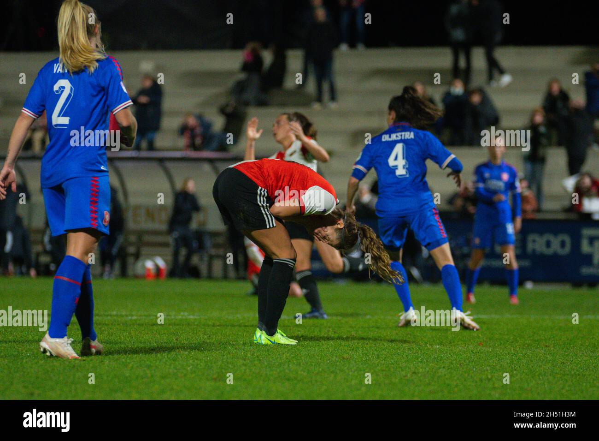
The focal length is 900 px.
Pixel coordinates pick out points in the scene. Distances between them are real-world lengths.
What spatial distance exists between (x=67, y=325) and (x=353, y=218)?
95.1 inches

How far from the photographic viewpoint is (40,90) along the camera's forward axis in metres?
6.09

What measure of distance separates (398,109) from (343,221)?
2.59 metres

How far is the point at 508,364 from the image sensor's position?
20.7 feet

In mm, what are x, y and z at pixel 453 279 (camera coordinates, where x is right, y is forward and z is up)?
(1508, 8828, -581)

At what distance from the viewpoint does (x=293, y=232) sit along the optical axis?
32.7 feet

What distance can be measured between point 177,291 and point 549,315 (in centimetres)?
673

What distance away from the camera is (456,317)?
8781mm

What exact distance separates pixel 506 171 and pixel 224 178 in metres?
7.79

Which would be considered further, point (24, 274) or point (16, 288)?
point (24, 274)

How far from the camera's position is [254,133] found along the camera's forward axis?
9.24 meters

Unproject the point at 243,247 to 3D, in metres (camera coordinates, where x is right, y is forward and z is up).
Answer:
(-1.28, 20.38, -0.60)

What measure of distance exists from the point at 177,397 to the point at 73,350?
1604 millimetres

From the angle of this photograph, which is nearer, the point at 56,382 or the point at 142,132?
the point at 56,382

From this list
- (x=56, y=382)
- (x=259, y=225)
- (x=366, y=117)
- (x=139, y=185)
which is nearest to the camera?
(x=56, y=382)

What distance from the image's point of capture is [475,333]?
8.61 m

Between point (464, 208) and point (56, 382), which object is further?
point (464, 208)

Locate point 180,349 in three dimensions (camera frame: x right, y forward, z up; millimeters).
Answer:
(-894, 6750, -970)

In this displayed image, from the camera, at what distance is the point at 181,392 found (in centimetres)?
488

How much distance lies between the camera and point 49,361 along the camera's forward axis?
19.2 ft

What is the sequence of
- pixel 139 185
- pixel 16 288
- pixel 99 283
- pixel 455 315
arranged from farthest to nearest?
1. pixel 139 185
2. pixel 99 283
3. pixel 16 288
4. pixel 455 315

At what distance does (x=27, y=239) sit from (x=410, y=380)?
15948mm

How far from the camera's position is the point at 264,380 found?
5.31 metres
